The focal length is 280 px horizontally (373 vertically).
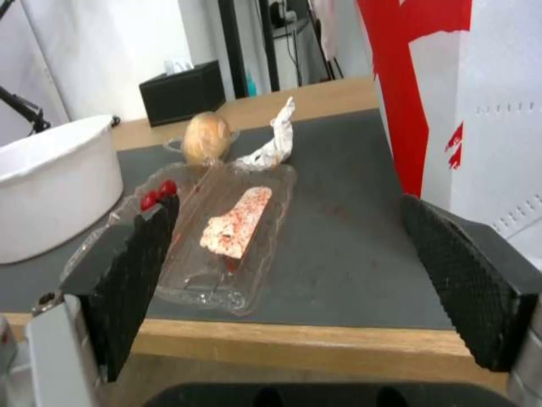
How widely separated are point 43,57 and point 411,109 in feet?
3.72

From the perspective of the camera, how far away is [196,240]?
1.027ft

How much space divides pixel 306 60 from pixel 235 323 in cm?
239.7

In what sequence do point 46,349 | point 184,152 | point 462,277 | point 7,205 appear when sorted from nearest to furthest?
point 46,349
point 462,277
point 7,205
point 184,152

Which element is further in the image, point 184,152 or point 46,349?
point 184,152

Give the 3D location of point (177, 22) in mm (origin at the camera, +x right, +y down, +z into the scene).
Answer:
(-280, -396, 801)

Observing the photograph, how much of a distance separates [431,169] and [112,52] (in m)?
0.99

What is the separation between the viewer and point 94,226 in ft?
1.32

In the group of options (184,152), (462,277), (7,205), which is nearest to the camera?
(462,277)

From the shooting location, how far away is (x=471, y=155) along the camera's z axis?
0.17 meters

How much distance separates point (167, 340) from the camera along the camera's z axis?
0.802ft

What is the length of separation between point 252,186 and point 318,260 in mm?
158

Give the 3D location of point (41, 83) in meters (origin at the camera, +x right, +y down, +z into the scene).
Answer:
(-0.788, -0.303, 0.924)

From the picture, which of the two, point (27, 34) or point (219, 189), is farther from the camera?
point (27, 34)

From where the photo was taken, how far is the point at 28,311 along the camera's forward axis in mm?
308

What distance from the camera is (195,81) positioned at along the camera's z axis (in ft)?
2.38

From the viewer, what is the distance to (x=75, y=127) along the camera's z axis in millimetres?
505

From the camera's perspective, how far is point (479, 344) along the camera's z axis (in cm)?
8.1

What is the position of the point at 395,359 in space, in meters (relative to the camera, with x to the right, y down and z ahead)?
(0.084, 0.081, 0.187)

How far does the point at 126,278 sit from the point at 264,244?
8.32 inches

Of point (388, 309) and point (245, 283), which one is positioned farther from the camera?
point (245, 283)

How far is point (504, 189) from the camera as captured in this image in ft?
0.57

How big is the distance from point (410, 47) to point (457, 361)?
0.16 metres
